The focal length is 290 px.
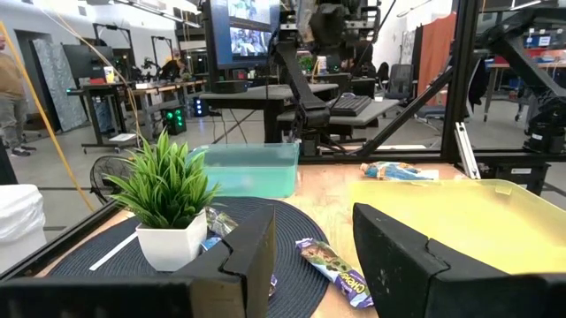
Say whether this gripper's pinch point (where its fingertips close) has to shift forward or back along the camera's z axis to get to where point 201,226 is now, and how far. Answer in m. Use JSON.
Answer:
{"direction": "forward", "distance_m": 0.277}

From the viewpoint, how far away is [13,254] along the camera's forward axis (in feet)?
4.147

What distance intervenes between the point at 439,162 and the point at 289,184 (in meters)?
0.435

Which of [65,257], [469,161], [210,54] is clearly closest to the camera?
[65,257]

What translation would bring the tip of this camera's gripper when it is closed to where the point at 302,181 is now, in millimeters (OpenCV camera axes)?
(31, 27, 563)

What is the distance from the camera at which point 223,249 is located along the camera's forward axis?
70 mm

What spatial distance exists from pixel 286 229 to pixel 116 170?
2.068 meters

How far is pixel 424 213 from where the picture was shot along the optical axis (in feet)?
1.567

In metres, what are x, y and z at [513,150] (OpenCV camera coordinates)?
(0.613, -0.031, 0.762)

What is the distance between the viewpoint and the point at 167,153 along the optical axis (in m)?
0.352

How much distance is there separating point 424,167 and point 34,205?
1627 millimetres

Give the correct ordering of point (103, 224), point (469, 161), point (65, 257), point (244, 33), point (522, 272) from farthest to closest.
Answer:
point (244, 33), point (469, 161), point (103, 224), point (65, 257), point (522, 272)

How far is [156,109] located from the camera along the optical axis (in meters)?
4.058

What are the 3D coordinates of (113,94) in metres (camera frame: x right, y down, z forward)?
(-2.211, -0.876, 3.656)

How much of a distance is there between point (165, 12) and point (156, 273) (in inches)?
205.18

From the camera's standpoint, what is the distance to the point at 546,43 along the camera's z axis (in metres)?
3.675

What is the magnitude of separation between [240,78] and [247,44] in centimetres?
16.5

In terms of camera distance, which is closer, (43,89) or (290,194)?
(290,194)

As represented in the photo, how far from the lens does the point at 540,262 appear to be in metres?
0.362

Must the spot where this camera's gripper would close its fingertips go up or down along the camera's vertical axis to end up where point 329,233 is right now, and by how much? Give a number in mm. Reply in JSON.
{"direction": "down", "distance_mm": 96}

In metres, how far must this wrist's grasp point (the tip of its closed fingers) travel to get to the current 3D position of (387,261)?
0.038

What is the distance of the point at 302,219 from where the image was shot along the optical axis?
0.500 m

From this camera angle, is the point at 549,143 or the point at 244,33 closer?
the point at 549,143

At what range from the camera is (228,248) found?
0.071m

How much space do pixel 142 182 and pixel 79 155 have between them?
4.172 m

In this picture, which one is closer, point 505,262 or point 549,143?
point 505,262

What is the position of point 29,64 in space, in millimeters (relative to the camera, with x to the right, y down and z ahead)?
(-3685, -1401, 4083)
